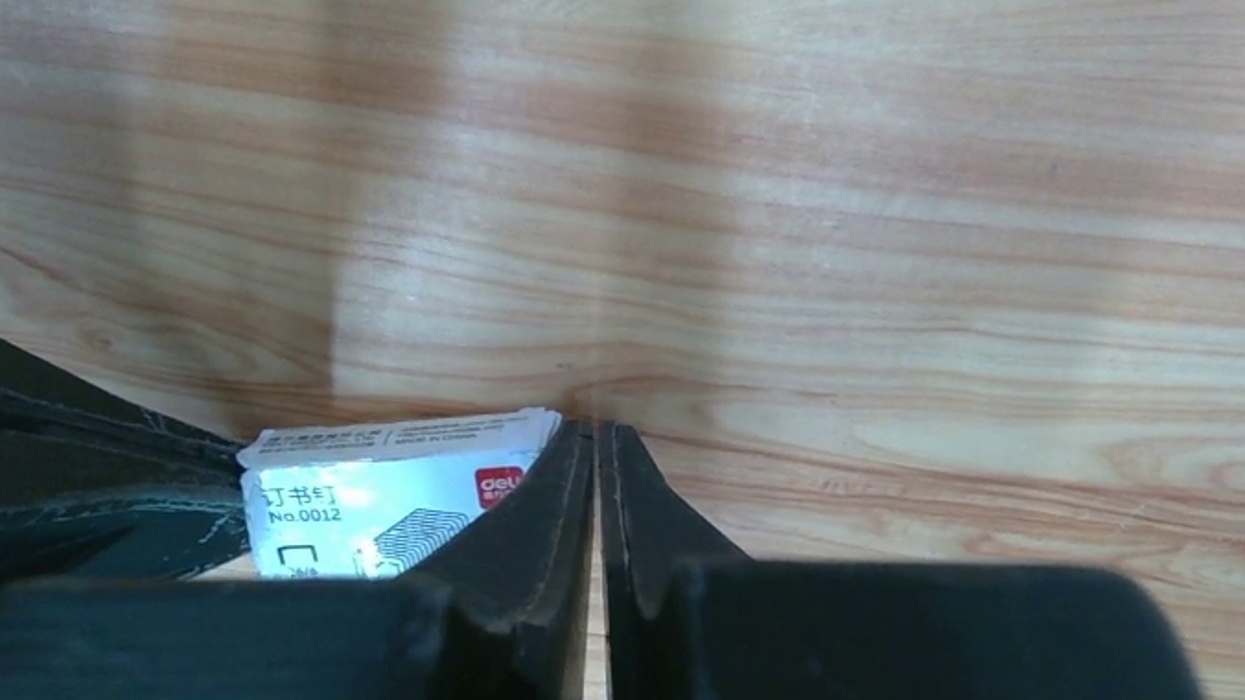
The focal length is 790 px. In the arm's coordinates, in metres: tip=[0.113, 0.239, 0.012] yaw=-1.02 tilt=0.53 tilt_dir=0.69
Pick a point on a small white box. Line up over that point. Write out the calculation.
Small white box: at (363, 492)
Where the gripper would land: (568, 437)
Error right in the image ≈ -0.033 m
Error up in the image ≈ -0.003 m
Image right, in the arm's axes = (cos(yaw), sin(yaw)) = (cos(-1.02), sin(-1.02)) = (0.523, -0.852)
Image up, in the arm's axes = (-sin(yaw), cos(yaw)) = (0.852, 0.523)
Move = error right * image right + error up * image up = -0.033 * (0.523, -0.852) + (-0.003) * (0.852, 0.523) = (-0.020, 0.027) m
New position = tip + move = (0.113, 0.239) + (-0.020, 0.027) = (0.093, 0.266) m
Distance to move = sqrt((-0.020)^2 + 0.027^2) = 0.034 m
Lined up before the move (within 0.02 m)? 0.034 >= 0.02, so no
